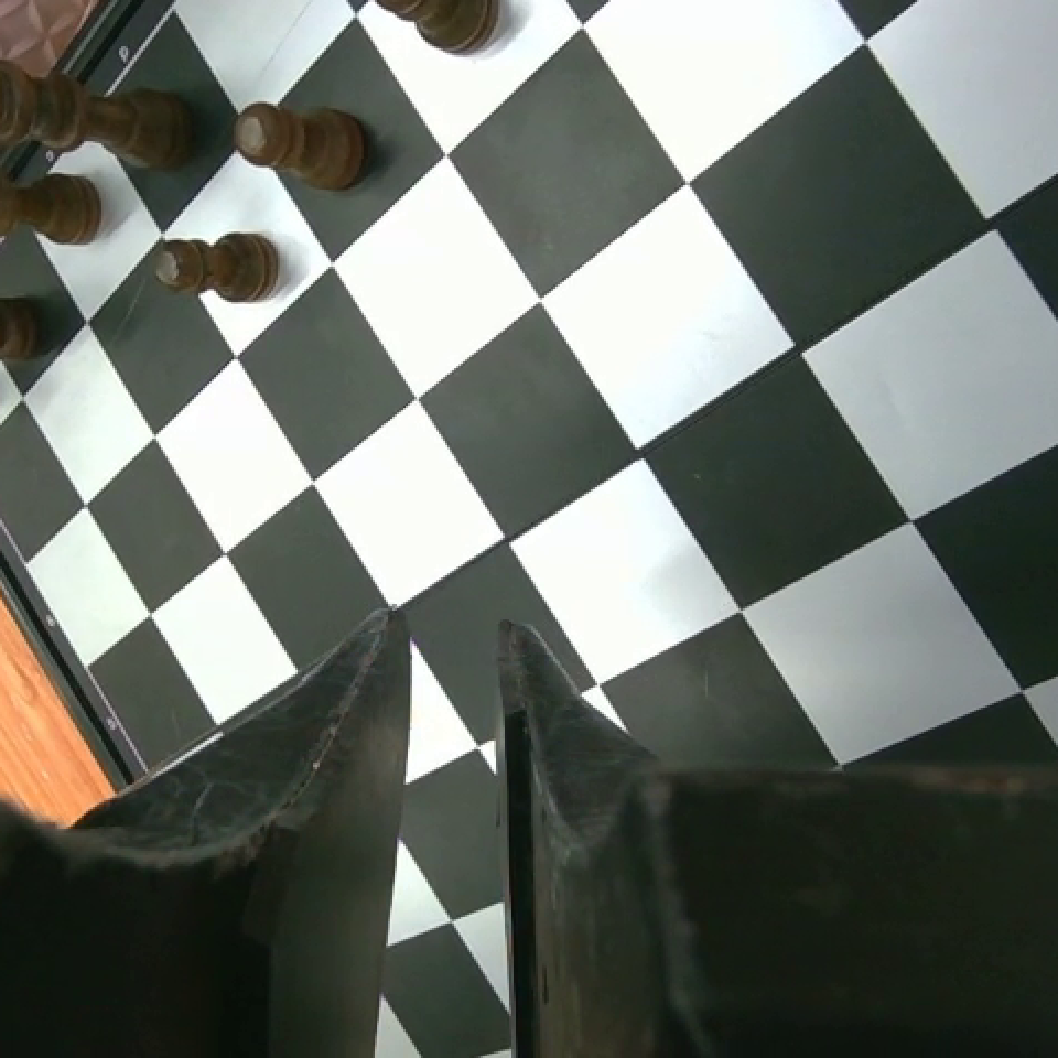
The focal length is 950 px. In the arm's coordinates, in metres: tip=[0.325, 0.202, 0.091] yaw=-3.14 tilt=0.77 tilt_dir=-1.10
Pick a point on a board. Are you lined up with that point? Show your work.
Board: at (829, 353)
Spot straight below the gripper: (568, 558)
Error right in the picture ≈ 0.050 m
Error up in the picture ≈ 0.042 m
Picture right, in the arm's axes = (cos(yaw), sin(yaw)) = (cos(-3.14), sin(-3.14)) = (-1.000, -0.002)
Picture up, in the arm's axes = (-sin(yaw), cos(yaw)) = (0.002, -1.000)
Move = error right × picture right + error up × picture up = 0.050 × (-1.000, -0.002) + 0.042 × (0.002, -1.000) = (-0.050, -0.042) m
Goal = tip + move = (0.325, 0.202) + (-0.050, -0.042) = (0.275, 0.160) m
Length of the move = √((-0.050)² + (-0.042)²) = 0.065 m
Lined up (within 0.02 m)? 0.065 ≥ 0.02, so no
